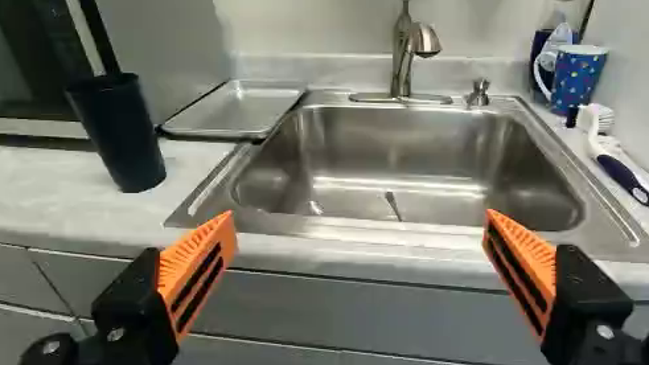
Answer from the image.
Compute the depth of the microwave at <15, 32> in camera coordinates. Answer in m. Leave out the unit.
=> 0.469
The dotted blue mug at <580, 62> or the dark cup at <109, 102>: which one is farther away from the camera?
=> dotted blue mug
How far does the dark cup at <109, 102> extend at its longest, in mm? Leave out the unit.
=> 174
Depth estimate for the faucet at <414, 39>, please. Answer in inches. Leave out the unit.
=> 22.7
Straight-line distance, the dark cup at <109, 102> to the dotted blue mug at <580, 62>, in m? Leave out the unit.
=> 0.796
